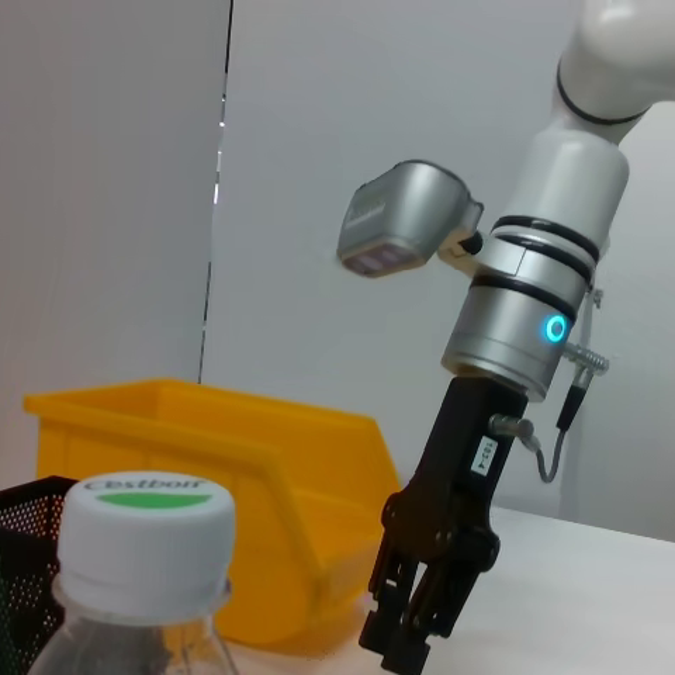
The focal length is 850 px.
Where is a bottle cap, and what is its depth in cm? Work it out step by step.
Position in the image: (146, 540)
Opposite edges: (59, 540), (231, 554)
Span in pixels = √((231 − 59)² + (554 − 540)²) = 173 px
Physical span ≈ 3.1 cm
Depth = focal length × physical span / span in pixels = 850 × 3.1 / 173 = 15.2 cm
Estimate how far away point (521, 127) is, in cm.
83.7
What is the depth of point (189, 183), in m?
0.868
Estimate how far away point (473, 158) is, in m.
0.851
